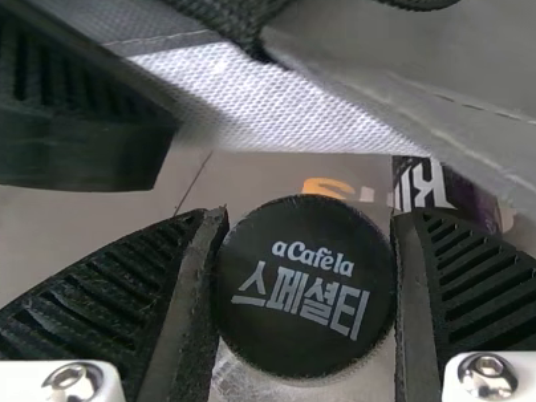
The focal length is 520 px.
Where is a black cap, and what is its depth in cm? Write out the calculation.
Location: (303, 292)
Opposite edges: (304, 195), (304, 378)
Apparent size = 378 - 195 = 183 px
True size ≈ 3.5 cm
Depth = focal length · true size / apparent size = 520 · 3.5 / 183 = 9.9 cm
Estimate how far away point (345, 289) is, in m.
0.10
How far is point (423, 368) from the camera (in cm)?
7.3
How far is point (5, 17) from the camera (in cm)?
10.9
